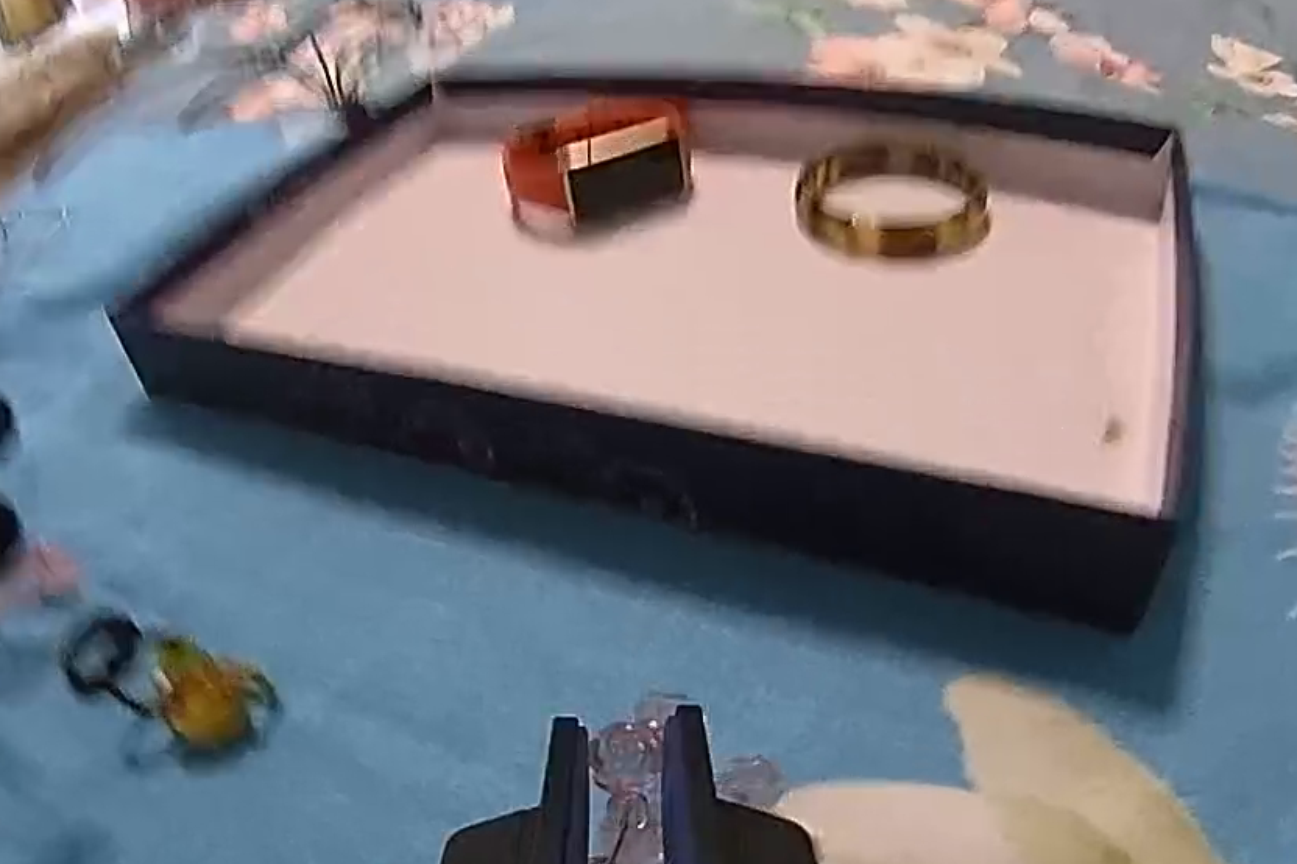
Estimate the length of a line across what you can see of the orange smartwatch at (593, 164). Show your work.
Actual span: about 6.4 cm
Edge pixels: (508, 190), (688, 136)
Span in the image = sqrt((688 - 508)^2 + (190 - 136)^2) = 188 px
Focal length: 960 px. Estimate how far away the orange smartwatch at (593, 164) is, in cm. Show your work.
Depth = focal length * actual span / span in the image = 960 * 6.4 / 188 = 32.7 cm
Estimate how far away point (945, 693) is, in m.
0.168
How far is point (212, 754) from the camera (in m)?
0.184
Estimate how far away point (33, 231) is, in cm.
43.8
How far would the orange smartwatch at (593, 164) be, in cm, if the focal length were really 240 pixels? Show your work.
Depth = focal length * actual span / span in the image = 240 * 6.4 / 188 = 8.2 cm
